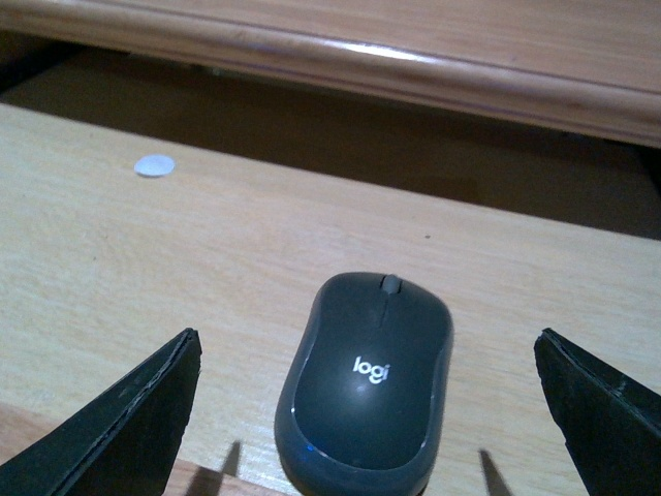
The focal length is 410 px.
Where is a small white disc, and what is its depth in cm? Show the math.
Pixel: (156, 166)
Endpoints: (134, 165), (175, 165)
Size in the image = 175 - 134 = 41 px
Actual size: about 2.5 cm
Distance from the camera = focal length * actual size / size in the image = 410 * 2.5 / 41 = 25.0 cm
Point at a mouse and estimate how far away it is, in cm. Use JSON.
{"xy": [367, 383], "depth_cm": 13.2}
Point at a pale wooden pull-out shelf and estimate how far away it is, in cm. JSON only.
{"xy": [125, 269], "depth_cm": 20.4}
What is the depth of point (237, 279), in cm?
20.4
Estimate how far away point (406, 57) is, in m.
0.210
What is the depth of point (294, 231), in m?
0.230
